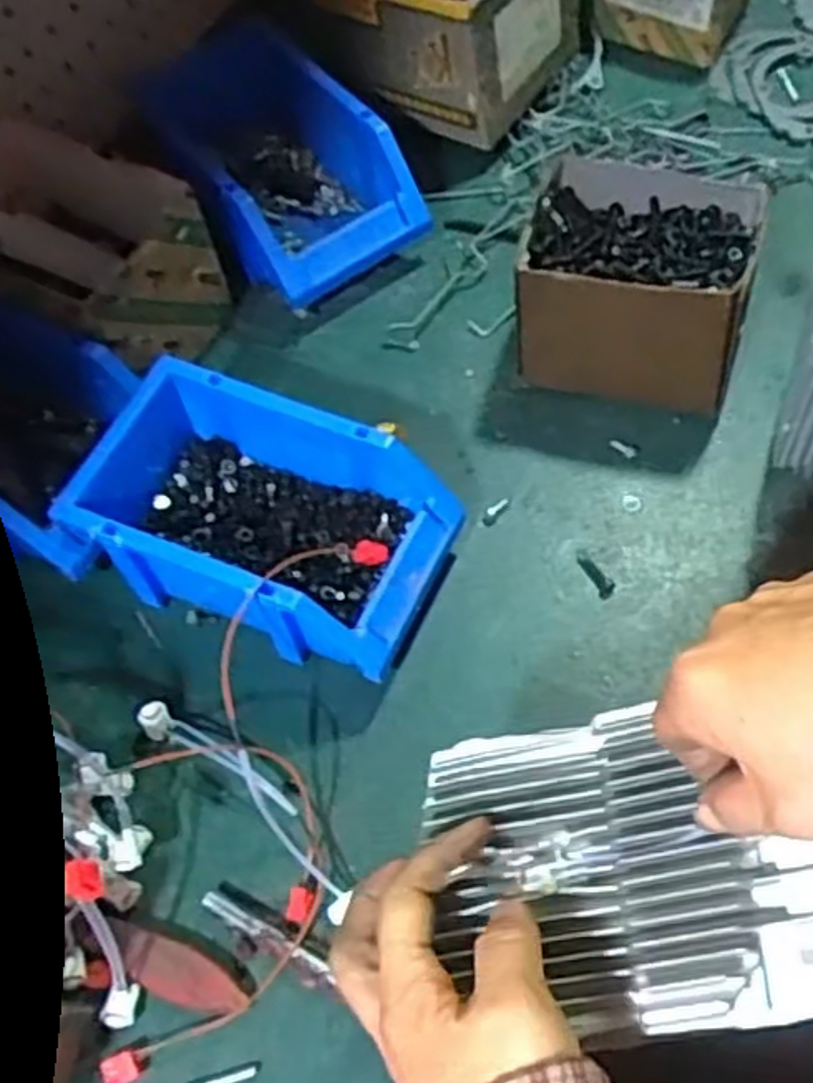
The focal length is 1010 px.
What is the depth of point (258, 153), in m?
0.639
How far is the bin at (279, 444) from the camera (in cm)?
55.1
